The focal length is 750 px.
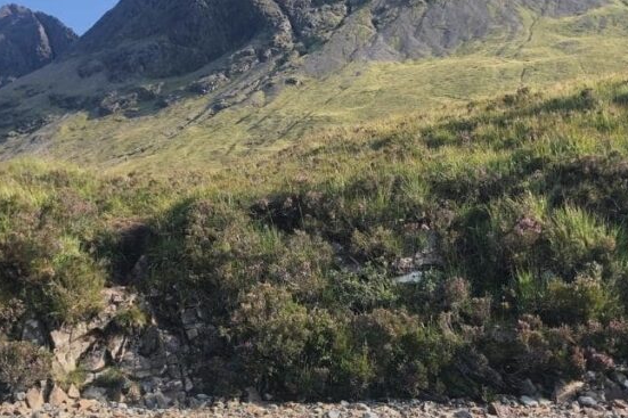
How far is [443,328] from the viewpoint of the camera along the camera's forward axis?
14325mm

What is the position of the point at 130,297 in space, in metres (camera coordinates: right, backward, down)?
(-3.96, -15.92, 1.92)

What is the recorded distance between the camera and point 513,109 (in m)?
25.7

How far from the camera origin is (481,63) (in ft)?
244

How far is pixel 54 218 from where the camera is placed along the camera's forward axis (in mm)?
17135

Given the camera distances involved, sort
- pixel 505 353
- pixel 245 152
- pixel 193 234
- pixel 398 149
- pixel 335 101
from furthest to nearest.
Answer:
1. pixel 335 101
2. pixel 245 152
3. pixel 398 149
4. pixel 193 234
5. pixel 505 353

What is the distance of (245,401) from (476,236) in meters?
6.37

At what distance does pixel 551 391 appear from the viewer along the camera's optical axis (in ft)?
44.0

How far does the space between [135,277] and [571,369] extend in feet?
30.8

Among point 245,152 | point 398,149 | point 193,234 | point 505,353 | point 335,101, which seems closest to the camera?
point 505,353

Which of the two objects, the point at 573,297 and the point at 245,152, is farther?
the point at 245,152

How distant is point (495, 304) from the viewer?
15120mm

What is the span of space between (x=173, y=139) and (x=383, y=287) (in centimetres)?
6115

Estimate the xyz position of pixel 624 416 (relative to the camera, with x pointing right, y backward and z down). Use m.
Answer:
(5.12, -12.12, 3.43)

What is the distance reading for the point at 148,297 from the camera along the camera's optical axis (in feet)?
52.9

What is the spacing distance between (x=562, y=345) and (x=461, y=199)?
5.12m

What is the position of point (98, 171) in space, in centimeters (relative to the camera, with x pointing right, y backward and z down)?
(-725, -2523, -124)

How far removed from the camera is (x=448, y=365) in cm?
1395

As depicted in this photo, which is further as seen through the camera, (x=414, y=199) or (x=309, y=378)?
(x=414, y=199)

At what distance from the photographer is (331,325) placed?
14658mm

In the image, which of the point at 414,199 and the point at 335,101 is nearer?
the point at 414,199

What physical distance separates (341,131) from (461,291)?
58.1ft

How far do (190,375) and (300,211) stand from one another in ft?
17.2
